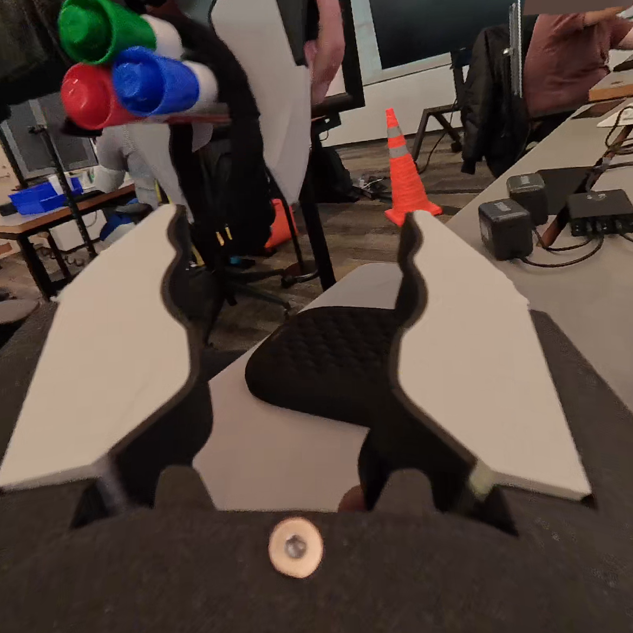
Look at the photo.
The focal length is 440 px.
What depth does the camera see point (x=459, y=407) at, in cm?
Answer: The depth is 7.4 centimeters.
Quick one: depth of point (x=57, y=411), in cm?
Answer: 6.8 centimeters.
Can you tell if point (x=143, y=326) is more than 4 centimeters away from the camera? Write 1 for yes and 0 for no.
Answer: 1
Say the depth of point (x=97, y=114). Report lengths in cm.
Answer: Maybe 11.3 centimeters.
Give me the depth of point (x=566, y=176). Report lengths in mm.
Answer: The depth is 794 millimeters.
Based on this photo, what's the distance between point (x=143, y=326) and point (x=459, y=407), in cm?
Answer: It's about 5.7 centimeters.
